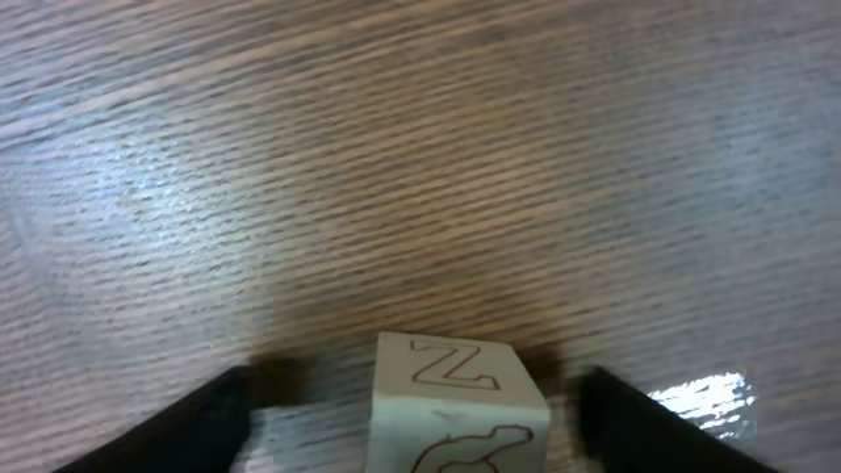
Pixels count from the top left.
the white cube sideways correction: 0.8 cm to the right
